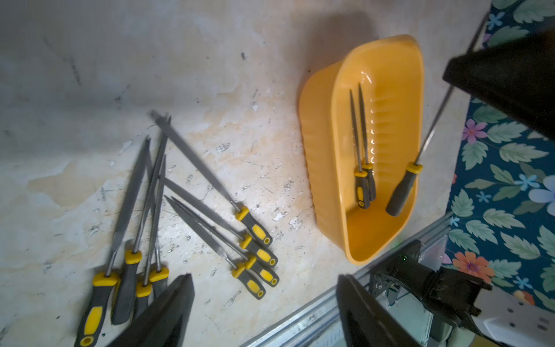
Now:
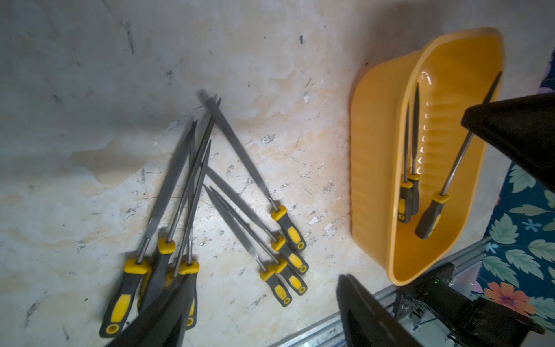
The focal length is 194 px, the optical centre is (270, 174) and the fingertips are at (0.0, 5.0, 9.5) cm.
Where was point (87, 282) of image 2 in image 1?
[57, 301]
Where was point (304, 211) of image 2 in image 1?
[268, 209]
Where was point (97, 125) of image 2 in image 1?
[52, 152]
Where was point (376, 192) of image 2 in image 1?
[327, 184]
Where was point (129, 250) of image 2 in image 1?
[97, 265]
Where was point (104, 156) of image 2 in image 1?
[62, 180]
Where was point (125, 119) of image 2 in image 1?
[78, 145]
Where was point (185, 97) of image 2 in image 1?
[137, 119]
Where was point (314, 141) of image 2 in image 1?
[269, 145]
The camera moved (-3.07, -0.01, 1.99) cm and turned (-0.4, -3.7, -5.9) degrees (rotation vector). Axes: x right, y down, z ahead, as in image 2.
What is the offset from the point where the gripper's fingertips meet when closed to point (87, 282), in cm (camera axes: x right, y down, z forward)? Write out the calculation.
In image 1: (57, 301)
Lens distortion: small
Corrected for the turn = (57, 301) rotated by (0.4, 3.7, 5.9) degrees = (73, 270)
Shift in x = 73 - 87 = -14 px
Pixels from centre = 73 - 270 = -197 px
Depth = (focal length * move right - pixels from centre * move ahead) / shift = (194 * (-3.07) - (-197) * 1.99) / (-14) = (-595.58 - (-392.03)) / (-14) = -203.55 / (-14) = 14.5 cm
Right of the camera ≈ -13.6 cm
Down from the camera ≈ 7.6 cm
From the fingertips = (right, down, depth) - fingertips = (-13.6, 7.6, 14.5) - (0.0, 5.0, 9.5) = (-13.6, 2.6, 5.0) cm
If I closed now, would that point be between the fingertips? no
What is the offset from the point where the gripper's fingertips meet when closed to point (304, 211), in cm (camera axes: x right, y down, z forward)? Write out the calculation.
In image 1: (268, 209)
Lens distortion: small
Corrected for the turn = (268, 209) rotated by (0.4, 3.7, 5.9) degrees = (277, 208)
Shift in x = 277 - 304 = -27 px
Pixels from centre = 277 - 270 = 7 px
Depth = (focal length * move right - pixels from centre * move ahead) / shift = (194 * (-3.07) - 7 * 1.99) / (-27) = (-595.58 - 13.93) / (-27) = -609.51 / (-27) = 22.6 cm
Right of the camera ≈ 4.0 cm
Down from the camera ≈ 4.1 cm
From the fingertips = (right, down, depth) - fingertips = (4.0, 4.1, 22.6) - (0.0, 5.0, 9.5) = (4.0, -0.9, 13.1) cm
If I closed now, would that point be between the fingertips? no
